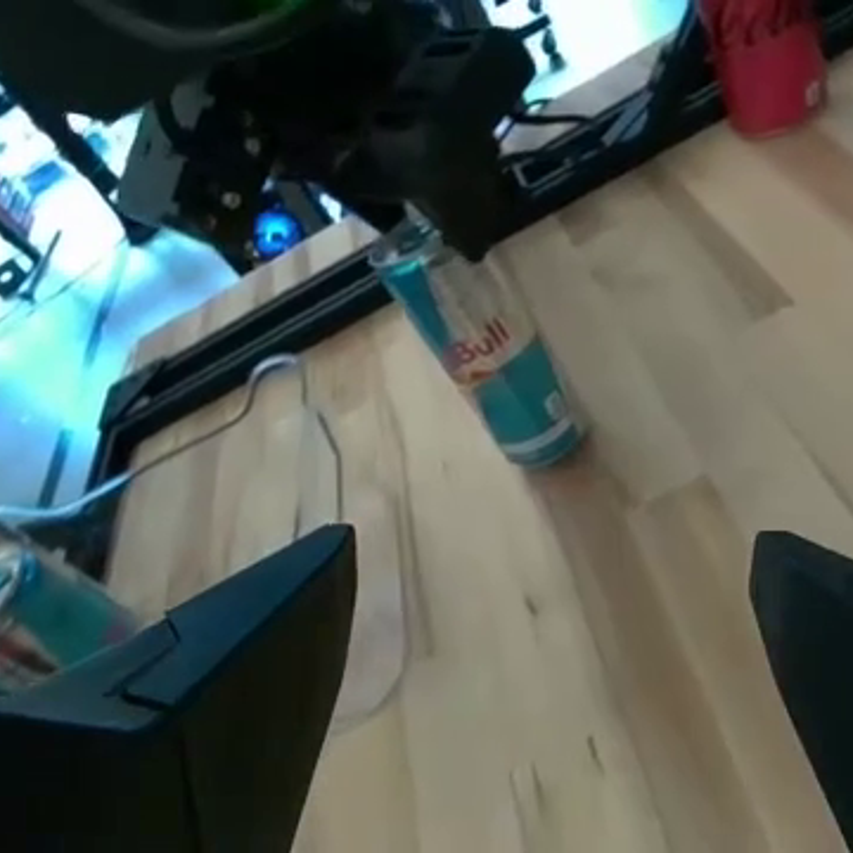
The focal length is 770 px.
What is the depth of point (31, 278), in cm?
398.2
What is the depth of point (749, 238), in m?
0.469
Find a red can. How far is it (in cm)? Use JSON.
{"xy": [761, 93], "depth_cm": 50.2}
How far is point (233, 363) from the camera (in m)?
0.630
